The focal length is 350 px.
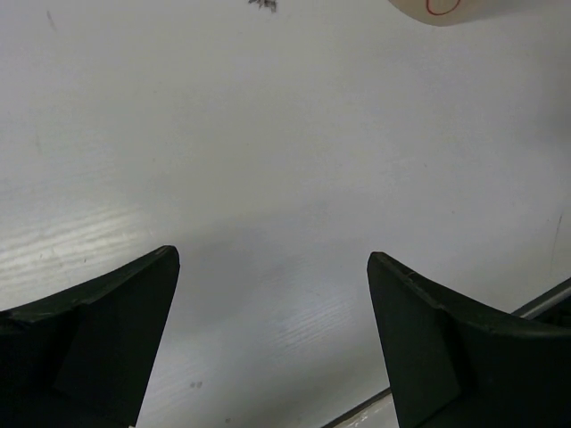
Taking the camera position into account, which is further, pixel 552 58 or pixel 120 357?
pixel 552 58

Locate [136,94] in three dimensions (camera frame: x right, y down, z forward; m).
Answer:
(-0.115, -0.096, 0.270)

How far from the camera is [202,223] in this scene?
281 mm

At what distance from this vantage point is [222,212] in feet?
0.944

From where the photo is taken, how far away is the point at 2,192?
23.3 cm

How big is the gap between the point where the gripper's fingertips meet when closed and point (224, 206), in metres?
0.149

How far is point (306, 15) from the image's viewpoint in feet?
1.098

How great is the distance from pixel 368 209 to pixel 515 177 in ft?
0.728

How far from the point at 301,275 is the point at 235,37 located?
0.217 meters

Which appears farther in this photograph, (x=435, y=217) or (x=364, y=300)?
(x=435, y=217)

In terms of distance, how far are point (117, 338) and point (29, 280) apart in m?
0.188

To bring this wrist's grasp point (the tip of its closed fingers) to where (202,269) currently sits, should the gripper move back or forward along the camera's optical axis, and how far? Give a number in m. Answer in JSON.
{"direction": "forward", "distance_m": 0.129}

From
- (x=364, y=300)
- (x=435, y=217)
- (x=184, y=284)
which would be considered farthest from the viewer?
(x=435, y=217)

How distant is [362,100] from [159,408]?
0.325 m

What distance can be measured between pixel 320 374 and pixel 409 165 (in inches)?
8.85

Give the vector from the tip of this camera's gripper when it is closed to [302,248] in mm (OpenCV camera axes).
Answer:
(21, 11, 163)

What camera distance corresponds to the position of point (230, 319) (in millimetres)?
283

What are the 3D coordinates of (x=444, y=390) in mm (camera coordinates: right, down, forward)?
(36, 39, 79)

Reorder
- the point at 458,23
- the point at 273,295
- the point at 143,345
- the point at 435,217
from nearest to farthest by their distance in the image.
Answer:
1. the point at 143,345
2. the point at 273,295
3. the point at 435,217
4. the point at 458,23

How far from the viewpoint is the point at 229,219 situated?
290 millimetres

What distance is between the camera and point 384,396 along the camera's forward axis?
13.03 inches

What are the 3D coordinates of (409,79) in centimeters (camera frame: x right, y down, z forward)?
(13.4, -14.9, 37.7)

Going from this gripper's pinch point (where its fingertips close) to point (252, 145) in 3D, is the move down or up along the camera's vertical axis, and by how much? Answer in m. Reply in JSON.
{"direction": "up", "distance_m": 0.078}

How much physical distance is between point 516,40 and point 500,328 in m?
0.526

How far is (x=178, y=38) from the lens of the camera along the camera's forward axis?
0.286 metres

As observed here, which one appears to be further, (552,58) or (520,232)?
(552,58)

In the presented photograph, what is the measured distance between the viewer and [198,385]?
0.270 m
